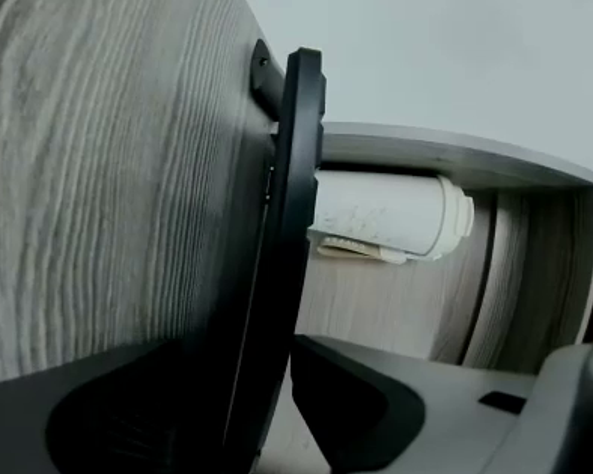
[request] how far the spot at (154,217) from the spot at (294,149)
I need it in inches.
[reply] 2.3 inches.
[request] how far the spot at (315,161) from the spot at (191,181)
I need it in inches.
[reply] 2.1 inches.
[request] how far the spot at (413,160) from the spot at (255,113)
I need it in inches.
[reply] 6.1 inches.
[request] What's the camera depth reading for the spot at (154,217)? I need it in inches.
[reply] 2.8 inches.
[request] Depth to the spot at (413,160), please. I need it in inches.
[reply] 8.3 inches.
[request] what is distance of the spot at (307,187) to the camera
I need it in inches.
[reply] 3.3 inches.
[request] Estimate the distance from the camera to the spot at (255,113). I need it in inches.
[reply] 5.8 inches.
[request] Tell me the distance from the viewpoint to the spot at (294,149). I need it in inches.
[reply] 3.3 inches.
